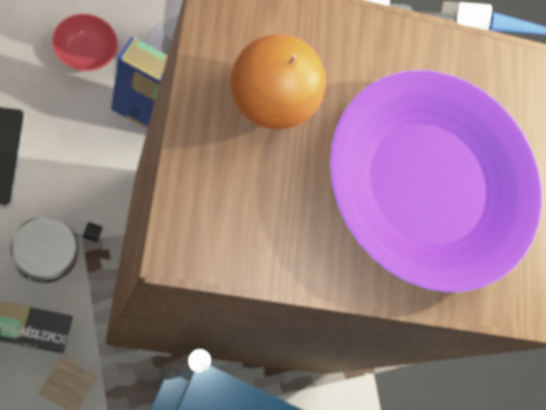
I'd like the distance from the camera to the can at 44,248.
A: 930 mm B: 1451 mm
A
So how far away from us is the surface at 73,387 in this picture?
A: 424 mm B: 896 mm C: 200 mm
B
I'd like to know which is nearer the camera: the surface at 120,252 or the surface at 404,221.
A: the surface at 404,221 B: the surface at 120,252
A
Estimate depth: the bowl at 84,41.
A: 555 mm B: 1049 mm C: 1983 mm
B
